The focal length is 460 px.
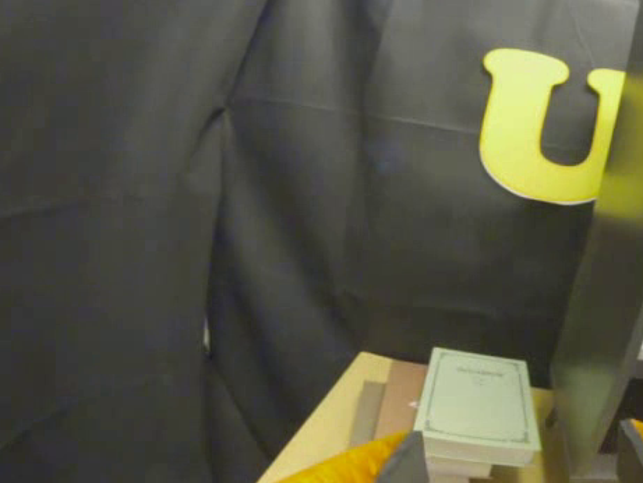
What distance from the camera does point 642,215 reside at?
37.7 centimetres

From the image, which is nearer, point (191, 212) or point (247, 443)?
point (191, 212)

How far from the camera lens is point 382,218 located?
898 mm

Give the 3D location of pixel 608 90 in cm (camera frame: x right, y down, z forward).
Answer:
(53.4, -34.4, 68.2)

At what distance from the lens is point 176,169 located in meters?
0.84

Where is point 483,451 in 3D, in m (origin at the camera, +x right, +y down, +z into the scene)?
(0.194, 0.341, 0.536)

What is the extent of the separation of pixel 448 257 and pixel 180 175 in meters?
0.57

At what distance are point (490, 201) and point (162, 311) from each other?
28.09 inches

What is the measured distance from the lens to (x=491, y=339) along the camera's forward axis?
88.2cm

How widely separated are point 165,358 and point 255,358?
27.1cm

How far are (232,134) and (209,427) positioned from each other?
789 mm

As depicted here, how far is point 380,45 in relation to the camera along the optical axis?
2.760 ft

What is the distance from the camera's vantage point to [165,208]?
33.18 inches

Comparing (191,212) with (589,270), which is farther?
(191,212)

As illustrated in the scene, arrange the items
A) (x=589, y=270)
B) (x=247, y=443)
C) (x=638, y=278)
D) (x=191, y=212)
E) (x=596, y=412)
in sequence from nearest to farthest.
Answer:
(x=638, y=278) < (x=596, y=412) < (x=589, y=270) < (x=191, y=212) < (x=247, y=443)

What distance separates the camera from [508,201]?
0.80m

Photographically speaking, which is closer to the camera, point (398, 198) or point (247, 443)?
point (398, 198)

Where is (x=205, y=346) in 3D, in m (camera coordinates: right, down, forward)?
(-0.308, 0.284, 1.063)

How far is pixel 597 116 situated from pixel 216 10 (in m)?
0.82

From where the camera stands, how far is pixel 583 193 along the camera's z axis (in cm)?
72.6

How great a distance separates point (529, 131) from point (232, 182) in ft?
2.09

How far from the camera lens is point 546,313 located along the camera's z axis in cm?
82.0

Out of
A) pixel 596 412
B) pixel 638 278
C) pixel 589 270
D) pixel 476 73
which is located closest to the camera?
pixel 638 278
